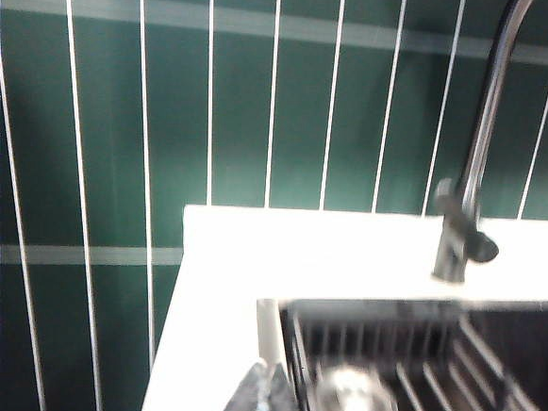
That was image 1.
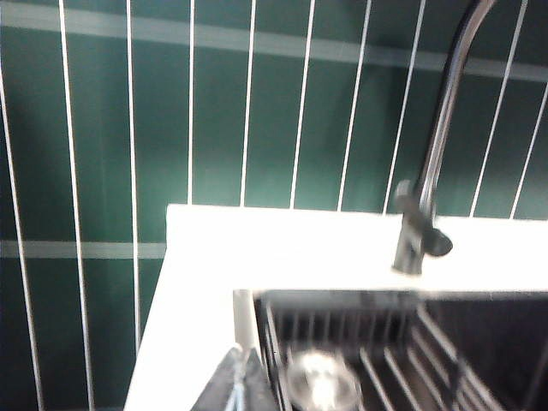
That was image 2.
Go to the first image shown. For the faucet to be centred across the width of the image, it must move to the left.
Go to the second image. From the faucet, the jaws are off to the left as seen in the photo.
